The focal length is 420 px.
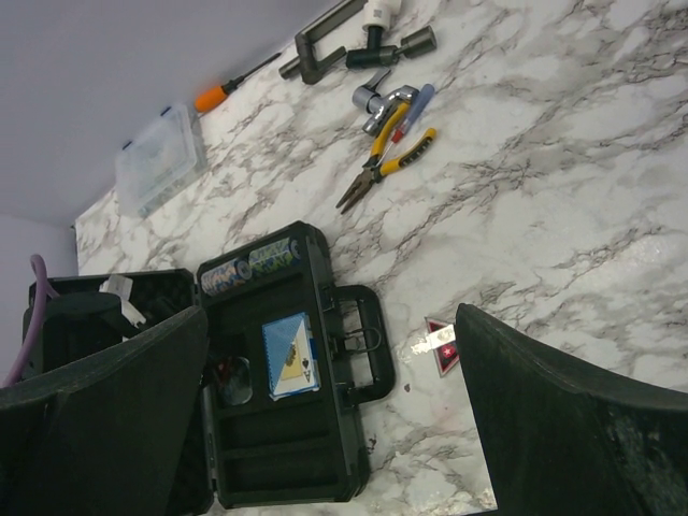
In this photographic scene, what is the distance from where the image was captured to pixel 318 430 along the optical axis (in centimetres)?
49.5

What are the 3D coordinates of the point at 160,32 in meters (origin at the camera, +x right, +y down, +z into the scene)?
(-0.282, -0.344, 0.628)

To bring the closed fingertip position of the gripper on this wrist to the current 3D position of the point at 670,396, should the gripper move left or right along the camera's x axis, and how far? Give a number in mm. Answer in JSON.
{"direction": "right", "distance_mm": 62}

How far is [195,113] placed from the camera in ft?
2.52

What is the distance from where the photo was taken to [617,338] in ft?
1.30

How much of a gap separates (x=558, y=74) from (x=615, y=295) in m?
0.25

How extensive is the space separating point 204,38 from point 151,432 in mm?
700

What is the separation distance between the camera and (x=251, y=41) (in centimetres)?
68.5

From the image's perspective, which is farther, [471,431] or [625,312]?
[471,431]

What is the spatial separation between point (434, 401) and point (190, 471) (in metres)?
0.34

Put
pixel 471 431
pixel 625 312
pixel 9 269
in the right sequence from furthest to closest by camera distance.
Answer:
pixel 9 269 > pixel 471 431 > pixel 625 312

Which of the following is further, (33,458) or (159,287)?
(159,287)

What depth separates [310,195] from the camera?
61.4 centimetres

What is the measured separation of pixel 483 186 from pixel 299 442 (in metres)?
0.37

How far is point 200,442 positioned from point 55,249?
0.64m

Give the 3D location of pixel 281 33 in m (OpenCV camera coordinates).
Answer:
(-0.109, -0.373, 0.687)

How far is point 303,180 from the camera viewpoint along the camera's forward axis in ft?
2.05

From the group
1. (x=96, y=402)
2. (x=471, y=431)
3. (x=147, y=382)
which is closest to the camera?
(x=96, y=402)

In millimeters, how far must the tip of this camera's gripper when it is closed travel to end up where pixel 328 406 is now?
362

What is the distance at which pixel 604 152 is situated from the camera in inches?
16.87

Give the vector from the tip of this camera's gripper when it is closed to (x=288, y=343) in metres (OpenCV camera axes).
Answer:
(-0.065, 0.080, 0.361)

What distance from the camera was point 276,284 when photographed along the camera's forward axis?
0.56 m

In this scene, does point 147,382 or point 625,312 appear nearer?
point 147,382

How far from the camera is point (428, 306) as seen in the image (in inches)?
19.55

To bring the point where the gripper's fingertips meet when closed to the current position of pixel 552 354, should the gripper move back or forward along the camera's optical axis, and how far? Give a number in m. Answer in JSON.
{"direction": "back", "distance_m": 0.053}

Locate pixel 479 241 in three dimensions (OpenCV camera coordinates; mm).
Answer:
(151, -22, 479)

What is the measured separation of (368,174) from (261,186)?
197mm
